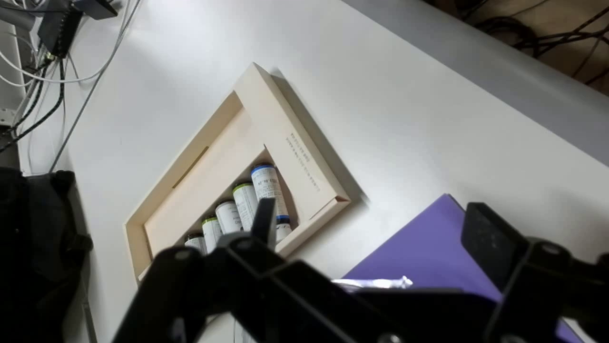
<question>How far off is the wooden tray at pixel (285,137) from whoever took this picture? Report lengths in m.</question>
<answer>0.312</answer>
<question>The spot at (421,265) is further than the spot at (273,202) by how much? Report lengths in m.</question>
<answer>0.096</answer>
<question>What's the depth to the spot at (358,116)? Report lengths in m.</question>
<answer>0.305</answer>
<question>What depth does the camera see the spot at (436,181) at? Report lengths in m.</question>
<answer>0.254</answer>
